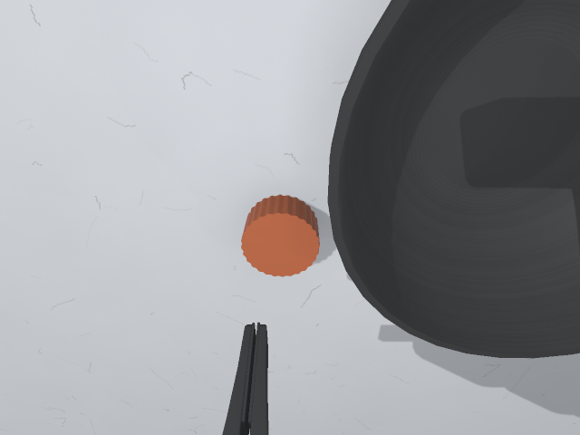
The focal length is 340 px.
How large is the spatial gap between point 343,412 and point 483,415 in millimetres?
114

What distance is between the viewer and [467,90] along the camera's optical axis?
0.465 feet

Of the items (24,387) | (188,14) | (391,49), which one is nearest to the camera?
(391,49)

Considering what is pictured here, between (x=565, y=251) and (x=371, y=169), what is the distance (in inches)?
4.08

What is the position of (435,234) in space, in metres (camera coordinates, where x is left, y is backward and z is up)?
(-0.072, -0.167, -0.008)

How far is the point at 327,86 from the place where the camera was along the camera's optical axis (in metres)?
0.146

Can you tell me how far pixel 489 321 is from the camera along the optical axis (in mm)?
151

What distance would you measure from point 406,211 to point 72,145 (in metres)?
0.165

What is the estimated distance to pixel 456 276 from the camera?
0.532ft

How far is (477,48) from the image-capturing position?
0.436 ft

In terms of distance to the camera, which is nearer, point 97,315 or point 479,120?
point 479,120

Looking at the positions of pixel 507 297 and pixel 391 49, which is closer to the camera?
pixel 391 49

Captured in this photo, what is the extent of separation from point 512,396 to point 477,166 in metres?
0.208

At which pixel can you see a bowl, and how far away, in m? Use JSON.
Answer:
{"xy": [465, 174], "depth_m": 0.161}

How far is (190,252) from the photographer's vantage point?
195mm

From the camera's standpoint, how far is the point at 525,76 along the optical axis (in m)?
0.138

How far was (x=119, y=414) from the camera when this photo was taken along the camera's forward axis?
0.287m

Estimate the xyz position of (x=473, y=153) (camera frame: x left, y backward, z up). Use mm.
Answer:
(-85, -156, 30)

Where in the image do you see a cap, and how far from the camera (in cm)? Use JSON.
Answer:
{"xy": [281, 236], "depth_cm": 16.5}
